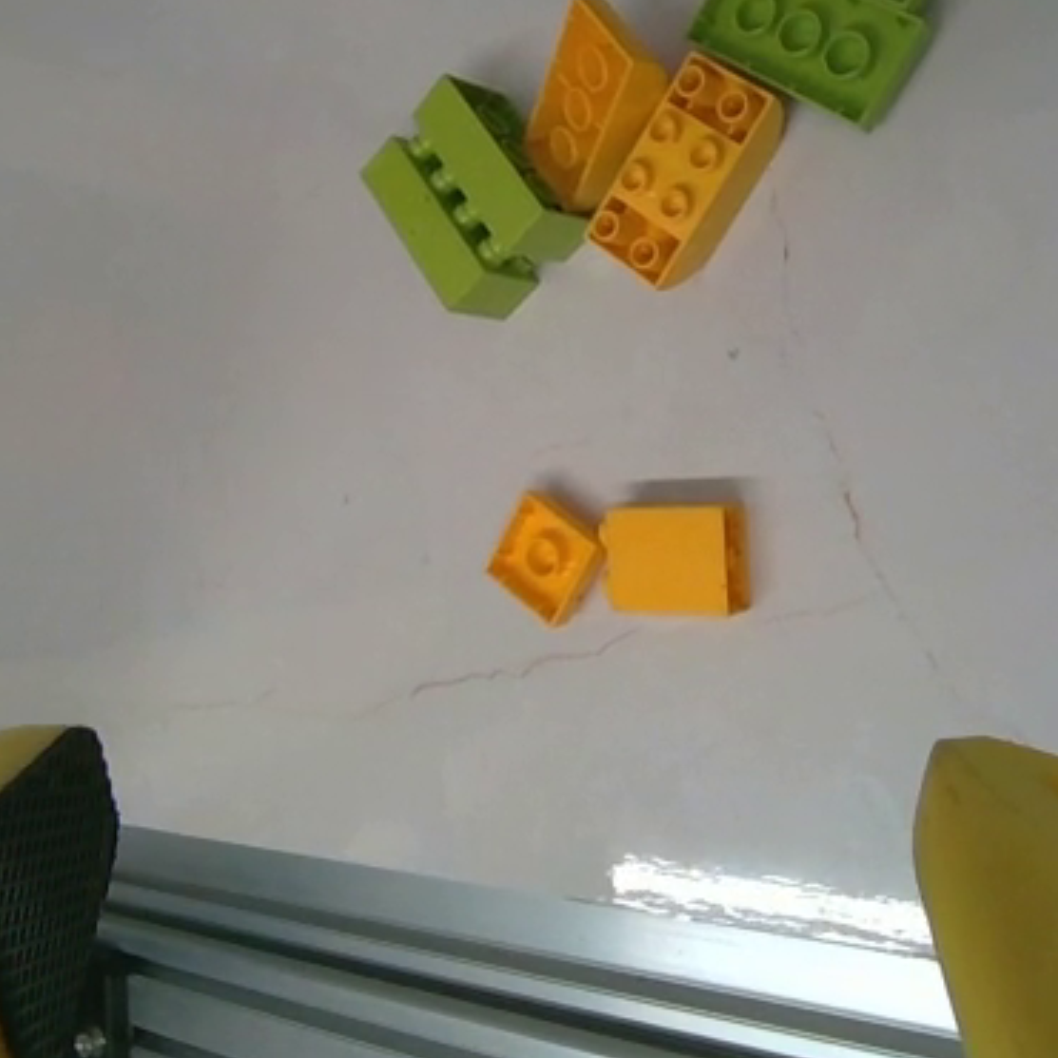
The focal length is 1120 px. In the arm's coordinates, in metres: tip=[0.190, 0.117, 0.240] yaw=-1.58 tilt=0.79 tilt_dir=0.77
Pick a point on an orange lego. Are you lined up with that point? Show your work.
Orange lego: pixel (603, 84)
Where the gripper would land if it went straight down: (1036, 569)
Error right in the image ≈ -0.108 m
Error up in the image ≈ 0.136 m
Image right, in the arm's axes = (cos(yaw), sin(yaw)) = (cos(-1.58), sin(-1.58)) = (-0.009, -1.000)
Image up, in the arm's axes = (-sin(yaw), cos(yaw)) = (1.000, -0.009)
Move = error right * image right + error up * image up = -0.108 * (-0.009, -1.000) + 0.136 * (1.000, -0.009) = (0.137, 0.107) m
New position = tip + move = (0.190, 0.117) + (0.137, 0.107) = (0.327, 0.224) m
Length of the move = sqrt(0.137^2 + 0.107^2) = 0.174 m
Lined up (within 0.02 m)? 0.174 >= 0.02, so no
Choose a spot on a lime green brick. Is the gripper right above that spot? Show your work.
Lime green brick: pixel (406, 181)
Where the gripper would land if it went straight down: (1036, 569)
Error right in the image ≈ -0.183 m
Error up in the image ≈ 0.117 m
Image right, in the arm's axes = (cos(yaw), sin(yaw)) = (cos(-1.58), sin(-1.58)) = (-0.009, -1.000)
Image up, in the arm's axes = (-sin(yaw), cos(yaw)) = (1.000, -0.009)
Move = error right * image right + error up * image up = -0.183 * (-0.009, -1.000) + 0.117 * (1.000, -0.009) = (0.119, 0.182) m
New position = tip + move = (0.190, 0.117) + (0.119, 0.182) = (0.309, 0.299) m
Length of the move = sqrt(0.119^2 + 0.182^2) = 0.217 m
Lined up (within 0.02 m)? 0.217 >= 0.02, so no
